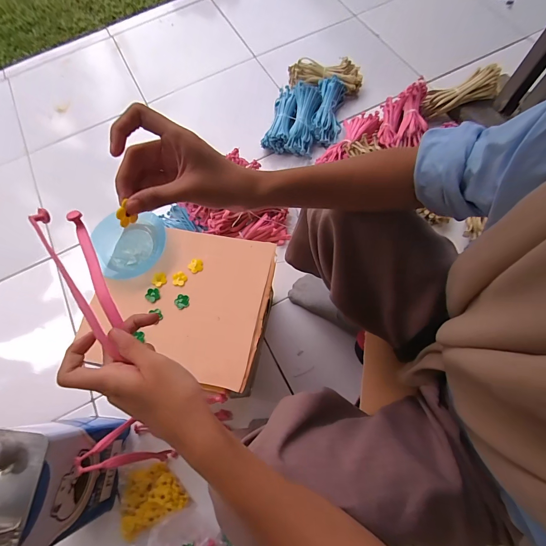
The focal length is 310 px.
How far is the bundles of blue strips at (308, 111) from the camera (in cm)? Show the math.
Edge pixels: (265, 133), (339, 133)
Physical size ≈ 21.3 cm
Size in pixels = 339 - 265 = 74 px
Depth = focal length · physical size / size in pixels = 310 · 21.3 / 74 = 89.2 cm
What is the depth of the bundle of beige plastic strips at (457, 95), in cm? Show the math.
Edge pixels: (420, 106), (500, 78)
Physical size ≈ 22.8 cm
Size in pixels = √((500 - 420)² + (106 - 78)²) = 85 px
Depth = focal length · physical size / size in pixels = 310 · 22.8 / 85 = 83.2 cm
